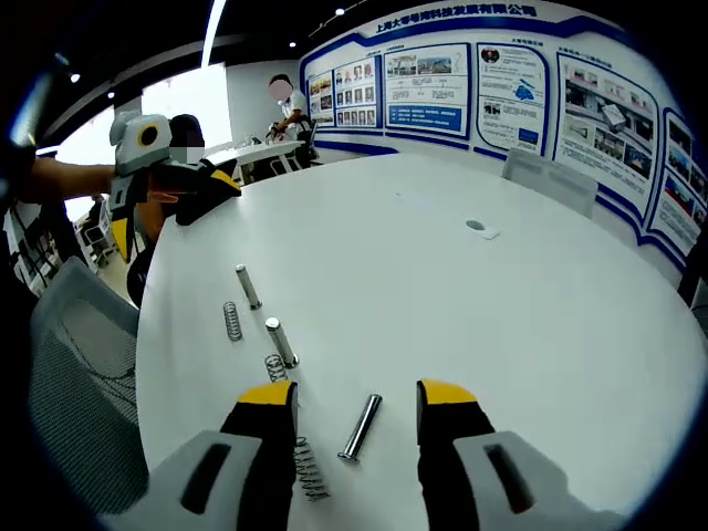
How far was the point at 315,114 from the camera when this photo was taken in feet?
11.519

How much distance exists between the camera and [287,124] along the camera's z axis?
2.123m

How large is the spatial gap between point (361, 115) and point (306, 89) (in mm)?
1794

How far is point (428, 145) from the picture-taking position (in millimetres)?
2166

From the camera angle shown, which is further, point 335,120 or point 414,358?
point 335,120

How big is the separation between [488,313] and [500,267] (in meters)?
0.107

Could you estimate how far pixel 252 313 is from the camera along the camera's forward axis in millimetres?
249

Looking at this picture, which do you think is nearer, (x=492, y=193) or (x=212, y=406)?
(x=212, y=406)

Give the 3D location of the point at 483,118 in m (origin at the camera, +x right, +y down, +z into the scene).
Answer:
(1.124, -1.383, 1.521)

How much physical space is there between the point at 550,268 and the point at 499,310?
176mm

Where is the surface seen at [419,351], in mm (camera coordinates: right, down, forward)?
(58, 72, 205)

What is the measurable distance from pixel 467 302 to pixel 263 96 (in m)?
4.921

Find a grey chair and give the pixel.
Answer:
(77, 366)

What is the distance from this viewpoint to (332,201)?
1.686ft

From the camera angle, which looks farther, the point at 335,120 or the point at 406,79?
the point at 335,120

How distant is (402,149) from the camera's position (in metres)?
2.493

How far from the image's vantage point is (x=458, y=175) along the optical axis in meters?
0.730

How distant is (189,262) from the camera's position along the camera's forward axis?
1.138ft
